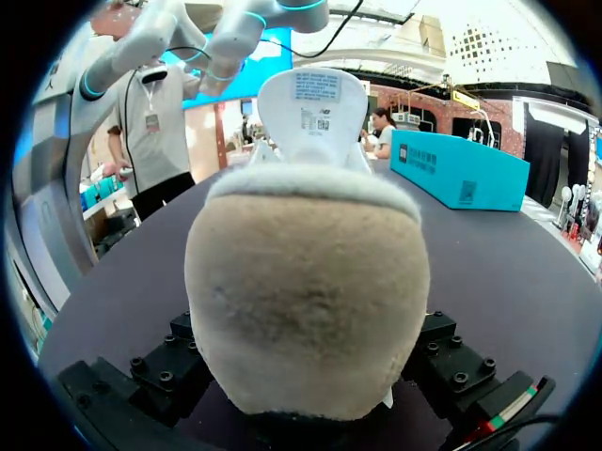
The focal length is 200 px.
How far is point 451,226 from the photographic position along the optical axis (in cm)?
25.7

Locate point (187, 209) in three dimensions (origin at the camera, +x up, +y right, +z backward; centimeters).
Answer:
(4.7, -27.0, -36.0)

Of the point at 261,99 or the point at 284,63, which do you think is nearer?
the point at 261,99

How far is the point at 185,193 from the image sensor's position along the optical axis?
47.4 cm

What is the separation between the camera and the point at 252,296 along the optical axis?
4.4 cm

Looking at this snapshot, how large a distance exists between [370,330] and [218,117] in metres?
5.071

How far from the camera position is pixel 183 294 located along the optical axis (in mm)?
157

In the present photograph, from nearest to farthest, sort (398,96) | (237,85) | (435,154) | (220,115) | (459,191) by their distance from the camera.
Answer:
(459,191), (435,154), (237,85), (220,115), (398,96)

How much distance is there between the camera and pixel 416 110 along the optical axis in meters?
4.927

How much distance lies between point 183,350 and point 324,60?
22.385ft

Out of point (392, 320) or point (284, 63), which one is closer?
point (392, 320)

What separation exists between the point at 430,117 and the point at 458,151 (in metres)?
6.749

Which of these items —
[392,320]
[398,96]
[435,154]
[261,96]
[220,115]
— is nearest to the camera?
[392,320]

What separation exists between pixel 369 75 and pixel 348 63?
31.45 inches

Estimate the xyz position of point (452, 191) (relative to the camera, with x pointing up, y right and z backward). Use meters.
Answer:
(0.077, 0.269, -0.310)

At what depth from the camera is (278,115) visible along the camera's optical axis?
118 mm

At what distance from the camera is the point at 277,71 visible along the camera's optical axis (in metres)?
1.076

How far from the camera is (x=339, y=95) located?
109mm

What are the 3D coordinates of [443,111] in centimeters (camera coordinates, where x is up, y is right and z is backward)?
(382.7, 413.3, -445.5)

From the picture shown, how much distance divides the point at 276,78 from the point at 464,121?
6.632 metres

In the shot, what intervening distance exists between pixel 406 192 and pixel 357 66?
6951 mm

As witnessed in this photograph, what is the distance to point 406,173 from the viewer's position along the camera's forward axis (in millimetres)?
501

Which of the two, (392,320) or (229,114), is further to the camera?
(229,114)
